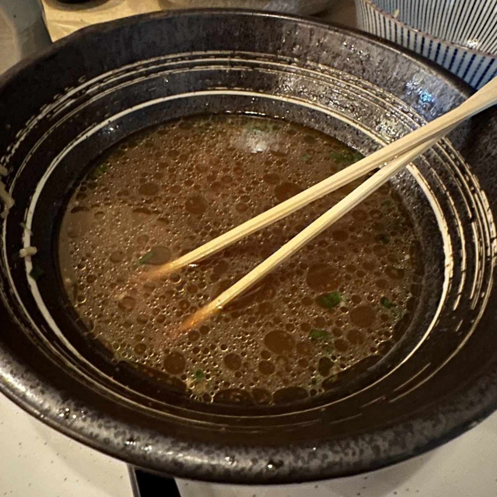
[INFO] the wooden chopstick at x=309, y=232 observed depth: 30.3 cm
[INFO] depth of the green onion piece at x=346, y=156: 35.3 cm
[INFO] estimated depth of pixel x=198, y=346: 29.0 cm
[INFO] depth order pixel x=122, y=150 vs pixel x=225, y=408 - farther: pixel x=122, y=150
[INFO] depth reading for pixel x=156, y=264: 31.1 cm
